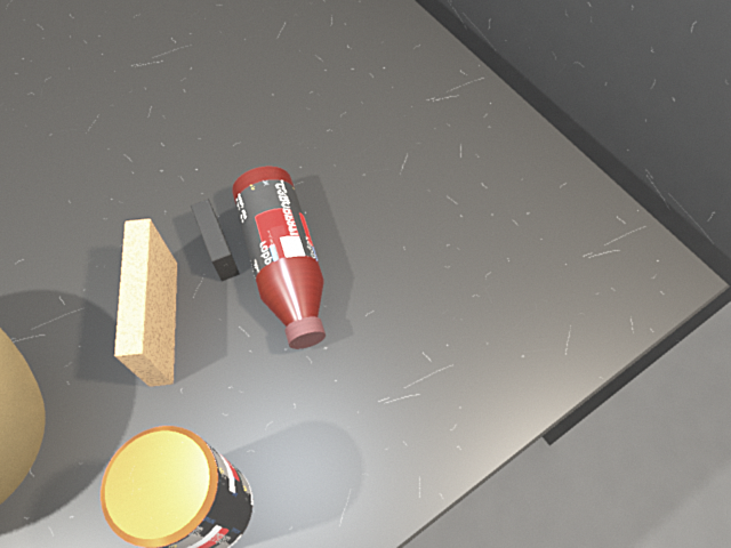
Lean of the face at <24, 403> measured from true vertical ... 9°
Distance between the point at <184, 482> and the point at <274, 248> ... 0.203 meters
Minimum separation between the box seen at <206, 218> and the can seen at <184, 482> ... 0.153 meters
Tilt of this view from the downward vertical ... 27°
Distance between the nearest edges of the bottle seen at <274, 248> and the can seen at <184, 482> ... 0.096 meters
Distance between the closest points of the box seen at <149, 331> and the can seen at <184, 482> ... 0.069 meters
